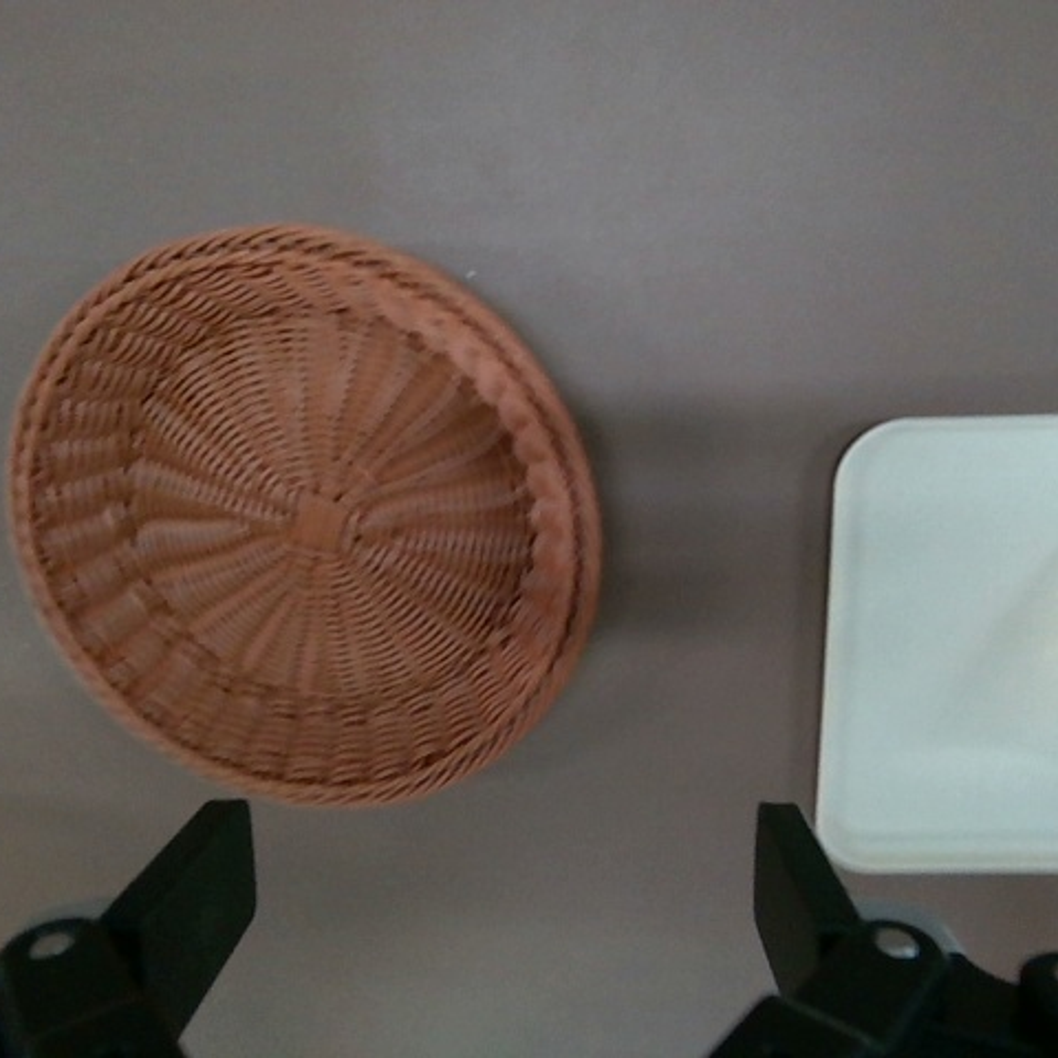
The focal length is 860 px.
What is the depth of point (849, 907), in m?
0.12
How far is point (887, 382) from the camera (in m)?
0.43
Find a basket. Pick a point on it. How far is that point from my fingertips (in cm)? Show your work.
Where the fingertips would meet: at (511, 814), depth ≈ 16.3 cm
Basket: at (307, 508), depth ≈ 45.2 cm
Forward = object depth - fingertip depth = 45.2 - 16.3 = 28.9 cm
Right of the fingertips ≈ -12.9 cm
Down from the fingertips ≈ -7.0 cm
Straight-line distance = √(forward² + right² + down²) = √(28.9² + (-12.9)² + (-7.0)²) = 32.4 cm
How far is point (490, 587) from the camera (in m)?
0.46
